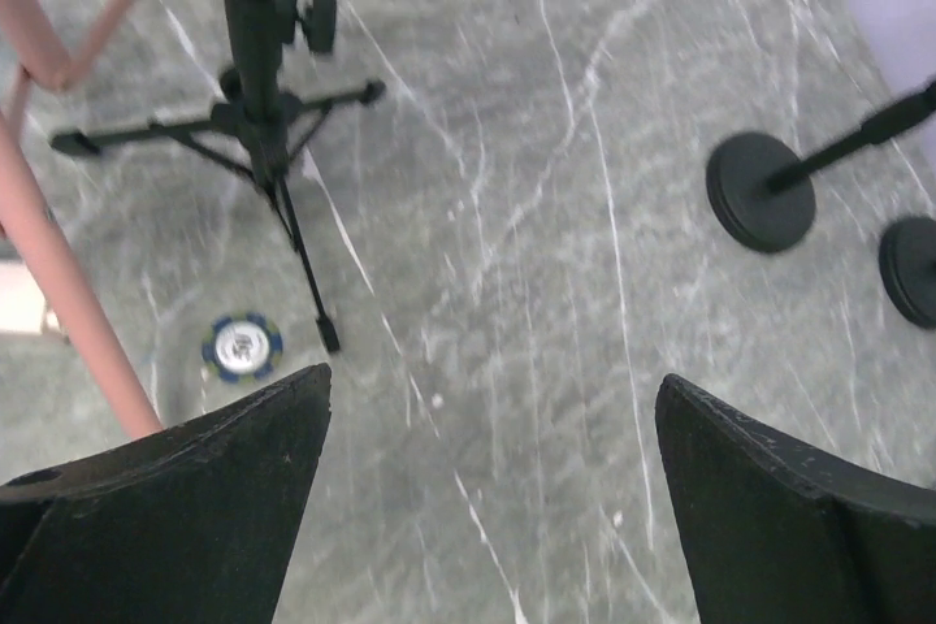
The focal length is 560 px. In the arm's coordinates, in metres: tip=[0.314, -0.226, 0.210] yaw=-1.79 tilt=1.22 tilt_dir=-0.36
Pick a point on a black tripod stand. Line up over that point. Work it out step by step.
Black tripod stand: at (258, 113)
Going straight down, the gripper lands at: (377, 440)
Gap right in the picture ≈ -0.079 m
Gap up in the picture ≈ 0.129 m
Picture right, in the arm's axes = (cos(yaw), sin(yaw)) = (cos(-1.79), sin(-1.79)) = (-0.217, -0.976)
Picture up, in the arm's axes = (-sin(yaw), cos(yaw)) = (0.976, -0.217)
Move = gap right · picture right + gap up · picture up = -0.079 · (-0.217, -0.976) + 0.129 · (0.976, -0.217) = (0.143, 0.049) m
New position = tip + move = (0.314, -0.226) + (0.143, 0.049) = (0.457, -0.177) m
Distance to move = √(0.143² + 0.049²) = 0.151 m
Lined up to begin with (within 0.02 m)? 0.151 ≥ 0.02, so no
